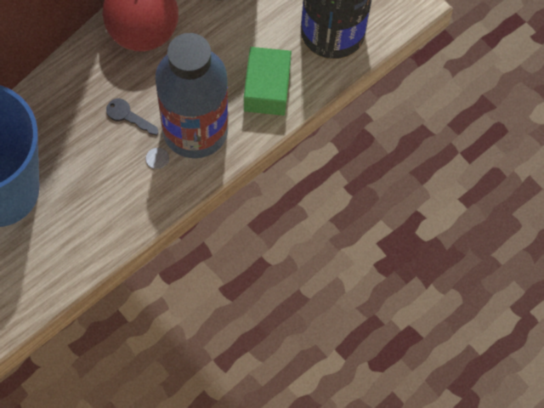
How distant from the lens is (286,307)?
5.771 feet

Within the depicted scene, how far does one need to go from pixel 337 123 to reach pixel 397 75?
0.134 meters

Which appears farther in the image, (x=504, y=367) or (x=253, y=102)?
(x=504, y=367)

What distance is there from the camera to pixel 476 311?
1764 millimetres

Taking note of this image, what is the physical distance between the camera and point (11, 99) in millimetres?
833

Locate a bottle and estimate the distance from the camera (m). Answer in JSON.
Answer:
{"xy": [192, 97], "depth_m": 0.832}

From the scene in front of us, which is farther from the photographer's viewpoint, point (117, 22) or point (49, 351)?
point (49, 351)

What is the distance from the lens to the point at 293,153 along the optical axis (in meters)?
1.859

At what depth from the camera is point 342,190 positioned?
1836 mm

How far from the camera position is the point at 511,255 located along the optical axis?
180.0 centimetres

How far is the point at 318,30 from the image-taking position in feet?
2.998

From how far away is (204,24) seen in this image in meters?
0.961

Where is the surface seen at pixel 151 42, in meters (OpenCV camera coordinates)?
(-0.094, -0.126, 0.919)

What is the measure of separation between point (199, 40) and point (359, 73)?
0.581 ft

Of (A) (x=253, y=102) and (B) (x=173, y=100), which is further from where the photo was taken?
(A) (x=253, y=102)

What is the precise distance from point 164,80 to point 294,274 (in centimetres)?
97.1

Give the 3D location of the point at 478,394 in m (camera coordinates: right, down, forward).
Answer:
(0.302, 0.278, 1.714)

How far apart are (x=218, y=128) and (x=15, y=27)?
0.555 ft

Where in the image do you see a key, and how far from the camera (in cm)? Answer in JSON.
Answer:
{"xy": [128, 116], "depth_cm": 92.3}
